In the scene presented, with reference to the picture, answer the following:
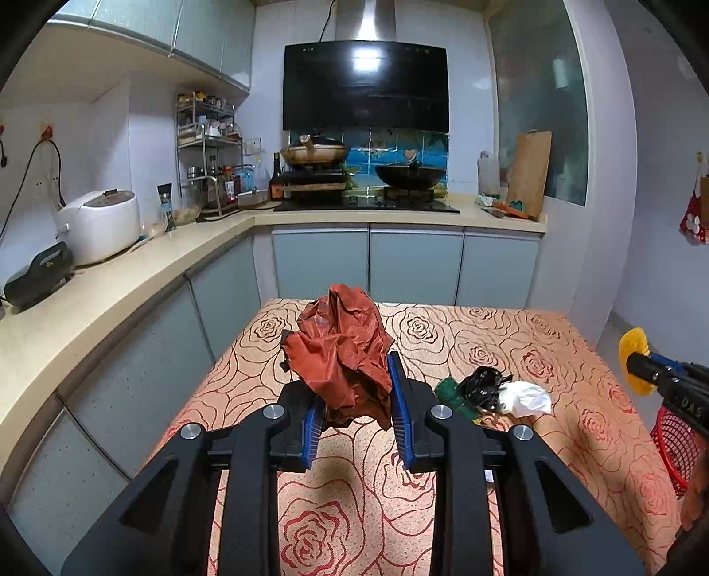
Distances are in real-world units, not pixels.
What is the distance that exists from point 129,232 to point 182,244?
232mm

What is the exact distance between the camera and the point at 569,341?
1.288 ft

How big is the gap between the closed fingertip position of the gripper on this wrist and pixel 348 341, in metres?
0.042

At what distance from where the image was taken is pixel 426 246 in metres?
0.979

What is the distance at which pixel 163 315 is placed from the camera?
1.531ft

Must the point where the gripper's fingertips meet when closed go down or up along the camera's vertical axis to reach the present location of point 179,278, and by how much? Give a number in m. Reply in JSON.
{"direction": "up", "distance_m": 0.072}

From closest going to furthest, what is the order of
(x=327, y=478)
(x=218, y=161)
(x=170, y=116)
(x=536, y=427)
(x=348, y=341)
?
(x=348, y=341) < (x=327, y=478) < (x=536, y=427) < (x=170, y=116) < (x=218, y=161)

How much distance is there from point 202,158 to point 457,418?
1378 millimetres

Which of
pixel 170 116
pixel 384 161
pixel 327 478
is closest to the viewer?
pixel 327 478

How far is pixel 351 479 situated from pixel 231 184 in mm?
1291

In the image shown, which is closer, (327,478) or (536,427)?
(327,478)

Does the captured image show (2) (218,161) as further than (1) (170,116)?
Yes

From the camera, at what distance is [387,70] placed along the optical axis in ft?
3.327

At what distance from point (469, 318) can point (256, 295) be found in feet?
2.700

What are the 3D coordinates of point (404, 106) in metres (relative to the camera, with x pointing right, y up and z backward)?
(0.251, 0.941, -1.114)

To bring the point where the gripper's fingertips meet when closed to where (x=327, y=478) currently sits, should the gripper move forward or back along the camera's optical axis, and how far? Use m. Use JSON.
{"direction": "forward", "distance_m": 0.089}

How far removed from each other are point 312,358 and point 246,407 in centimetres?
27.1

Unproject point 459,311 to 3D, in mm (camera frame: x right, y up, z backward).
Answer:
(204, -33, -502)

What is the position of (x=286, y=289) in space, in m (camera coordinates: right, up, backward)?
(-0.272, 0.020, -1.065)

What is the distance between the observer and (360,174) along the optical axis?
137.9 cm

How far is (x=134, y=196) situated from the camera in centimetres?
60.1

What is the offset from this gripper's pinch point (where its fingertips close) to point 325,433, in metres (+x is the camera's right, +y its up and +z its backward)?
(-0.031, -0.117, -0.141)

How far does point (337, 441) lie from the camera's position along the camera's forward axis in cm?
26.2

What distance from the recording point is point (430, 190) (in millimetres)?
1173

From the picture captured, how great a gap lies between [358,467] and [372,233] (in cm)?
83.4

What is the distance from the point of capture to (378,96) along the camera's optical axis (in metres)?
1.090

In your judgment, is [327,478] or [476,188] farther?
[476,188]
